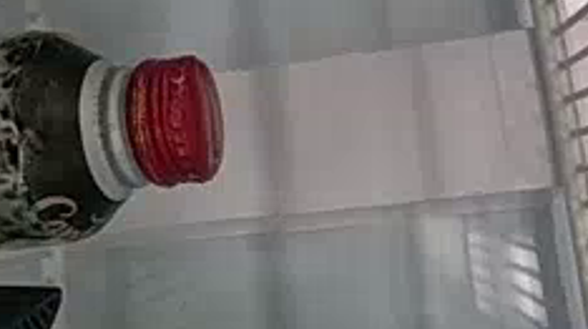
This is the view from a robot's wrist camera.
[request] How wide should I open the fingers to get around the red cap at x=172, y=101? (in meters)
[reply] About 0.027 meters.
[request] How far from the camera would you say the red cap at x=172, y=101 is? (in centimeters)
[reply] Around 14.8 centimeters.
